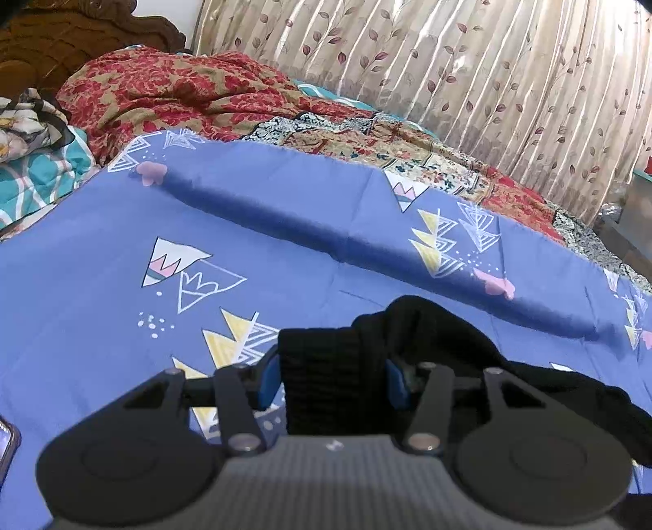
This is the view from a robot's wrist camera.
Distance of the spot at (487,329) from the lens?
41.2 cm.
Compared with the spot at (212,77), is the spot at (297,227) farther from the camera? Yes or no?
No.
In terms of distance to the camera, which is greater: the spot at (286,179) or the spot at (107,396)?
The spot at (286,179).
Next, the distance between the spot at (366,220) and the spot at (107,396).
39.8 cm.
